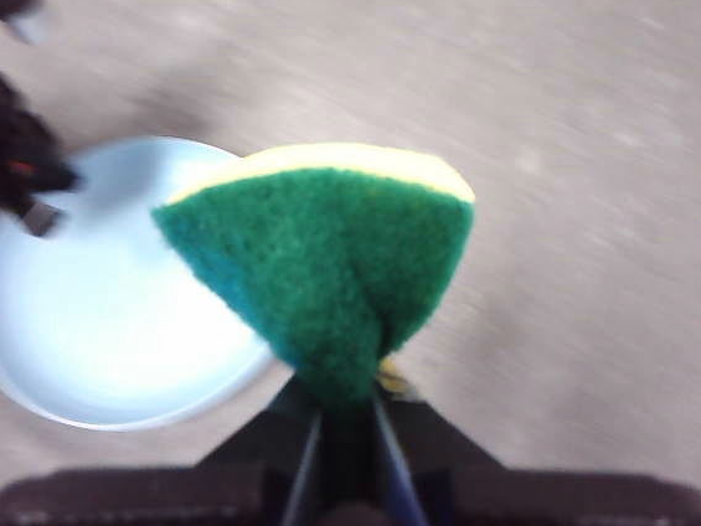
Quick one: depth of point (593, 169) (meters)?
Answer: About 0.45 m.
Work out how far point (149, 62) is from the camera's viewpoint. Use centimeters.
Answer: About 46 cm.
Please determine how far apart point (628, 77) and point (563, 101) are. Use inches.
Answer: About 3 in.
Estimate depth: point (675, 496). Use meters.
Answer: About 0.06 m.
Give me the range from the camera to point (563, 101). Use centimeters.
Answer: About 48 cm.
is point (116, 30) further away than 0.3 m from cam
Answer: Yes.
